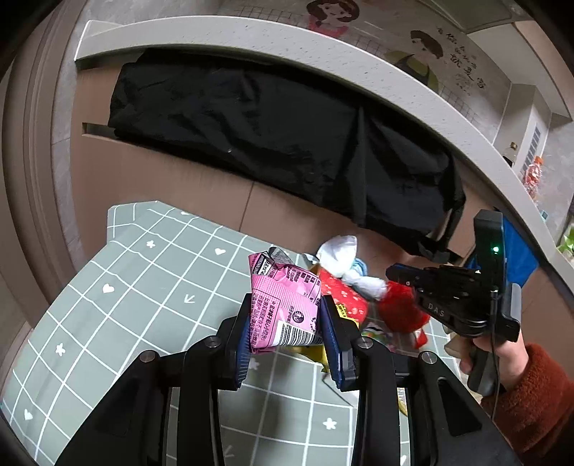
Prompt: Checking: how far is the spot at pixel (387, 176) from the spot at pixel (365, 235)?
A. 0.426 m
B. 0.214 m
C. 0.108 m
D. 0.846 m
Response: C

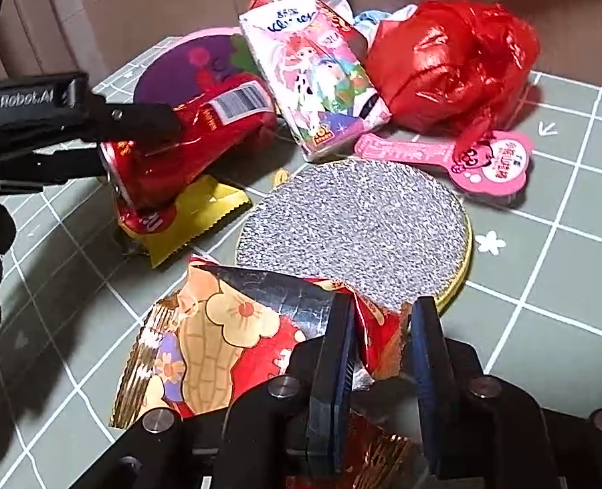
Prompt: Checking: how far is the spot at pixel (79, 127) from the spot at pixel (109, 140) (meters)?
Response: 0.020 m

